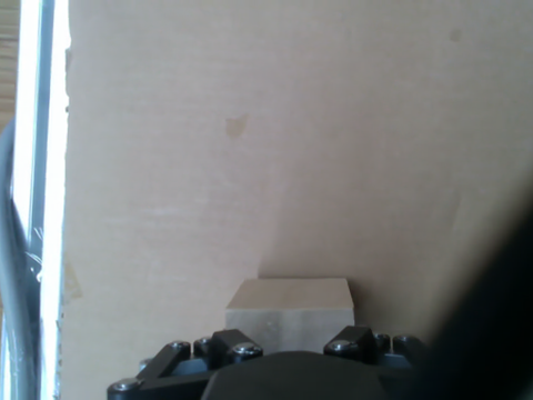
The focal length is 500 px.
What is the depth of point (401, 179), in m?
0.285
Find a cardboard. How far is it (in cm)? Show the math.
Location: (317, 139)
Edge pixels: (67, 199), (528, 199)
Size in the image = 528 - 67 = 461 px
Physical size ~ 27.0 cm
Distance from the camera = focal length * physical size / size in the image = 500 * 27.0 / 461 = 29.3 cm
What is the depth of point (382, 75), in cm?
28.4
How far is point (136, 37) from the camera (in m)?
0.298
